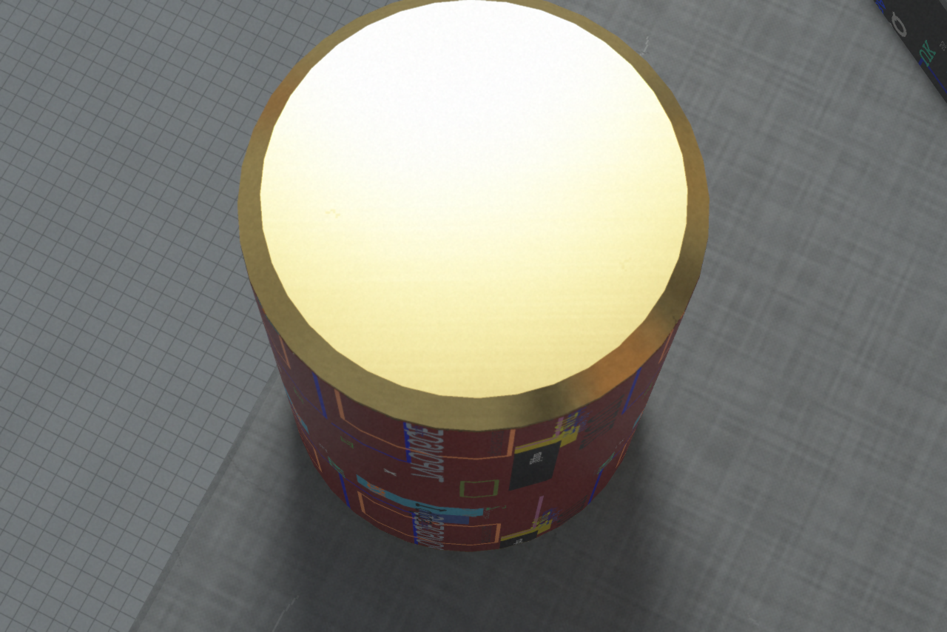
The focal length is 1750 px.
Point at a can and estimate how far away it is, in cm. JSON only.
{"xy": [471, 260], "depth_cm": 26.8}
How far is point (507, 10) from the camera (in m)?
0.28
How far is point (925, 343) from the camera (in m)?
0.38
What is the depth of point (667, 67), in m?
0.40
